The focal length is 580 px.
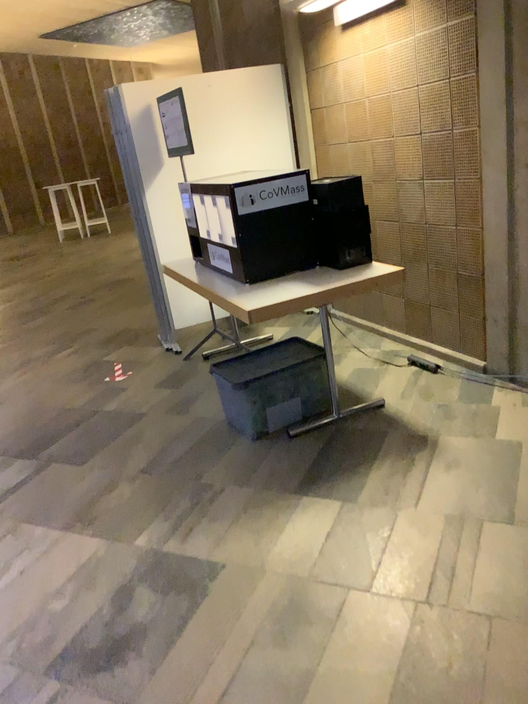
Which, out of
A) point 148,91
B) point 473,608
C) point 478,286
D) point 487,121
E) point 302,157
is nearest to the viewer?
point 473,608

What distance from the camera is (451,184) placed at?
10.4 ft

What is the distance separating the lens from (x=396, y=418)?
9.79 ft

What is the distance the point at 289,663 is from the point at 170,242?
10.3 ft

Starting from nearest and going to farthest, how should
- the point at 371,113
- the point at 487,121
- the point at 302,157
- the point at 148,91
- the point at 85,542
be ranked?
1. the point at 85,542
2. the point at 487,121
3. the point at 371,113
4. the point at 148,91
5. the point at 302,157

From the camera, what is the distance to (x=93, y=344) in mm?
4992

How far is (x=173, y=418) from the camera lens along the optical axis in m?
3.38

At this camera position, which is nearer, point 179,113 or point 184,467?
point 184,467

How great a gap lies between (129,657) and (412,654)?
85cm

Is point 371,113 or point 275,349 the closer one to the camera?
point 275,349

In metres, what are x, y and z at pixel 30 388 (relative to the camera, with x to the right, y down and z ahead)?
(-1.69, 0.32, 4.24)

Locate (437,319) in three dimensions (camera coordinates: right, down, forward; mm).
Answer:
(1087, -157, 3625)

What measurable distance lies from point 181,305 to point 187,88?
5.27 feet

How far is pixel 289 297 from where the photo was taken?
2709 millimetres

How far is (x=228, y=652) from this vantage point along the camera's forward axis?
5.76 feet

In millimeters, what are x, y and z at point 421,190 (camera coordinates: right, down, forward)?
(924, -904, 3404)

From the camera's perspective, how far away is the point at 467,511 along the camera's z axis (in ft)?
7.16

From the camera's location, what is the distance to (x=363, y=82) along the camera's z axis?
360cm

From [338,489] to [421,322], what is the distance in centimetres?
167

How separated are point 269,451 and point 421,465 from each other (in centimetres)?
73

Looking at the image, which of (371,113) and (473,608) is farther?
(371,113)

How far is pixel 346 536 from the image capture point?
2.17 m

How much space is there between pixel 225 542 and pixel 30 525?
936mm
